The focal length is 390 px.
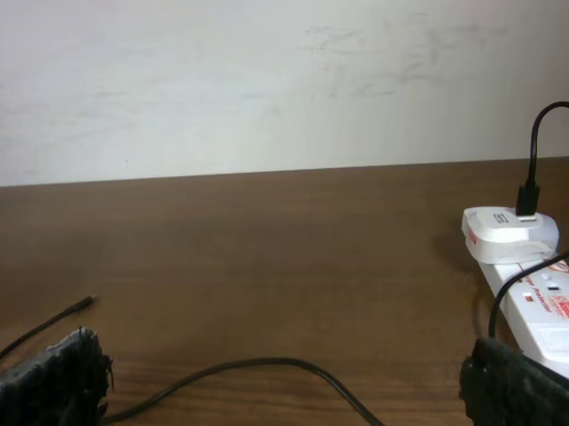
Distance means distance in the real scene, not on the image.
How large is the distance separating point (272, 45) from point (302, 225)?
0.871 feet

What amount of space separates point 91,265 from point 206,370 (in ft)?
0.755

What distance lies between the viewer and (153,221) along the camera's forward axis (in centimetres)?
52.8

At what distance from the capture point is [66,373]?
0.080 meters

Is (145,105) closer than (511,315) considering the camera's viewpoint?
No

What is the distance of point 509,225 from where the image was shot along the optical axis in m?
0.330

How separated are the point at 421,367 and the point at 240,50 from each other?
18.58 inches

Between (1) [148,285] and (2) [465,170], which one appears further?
(2) [465,170]

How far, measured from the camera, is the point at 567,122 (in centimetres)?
55.8

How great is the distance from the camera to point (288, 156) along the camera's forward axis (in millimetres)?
627

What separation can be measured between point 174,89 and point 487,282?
0.498m

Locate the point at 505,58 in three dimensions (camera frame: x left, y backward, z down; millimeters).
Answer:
(-306, -525, -214)

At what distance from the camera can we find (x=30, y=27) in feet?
1.853

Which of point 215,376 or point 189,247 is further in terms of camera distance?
point 189,247

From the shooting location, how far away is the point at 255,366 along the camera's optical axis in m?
0.301

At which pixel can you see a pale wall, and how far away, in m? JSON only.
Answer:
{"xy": [267, 82], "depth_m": 0.571}

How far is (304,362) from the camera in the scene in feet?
0.976

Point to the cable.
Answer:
(256, 362)

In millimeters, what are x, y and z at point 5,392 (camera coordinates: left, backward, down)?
(47, -65, 30)
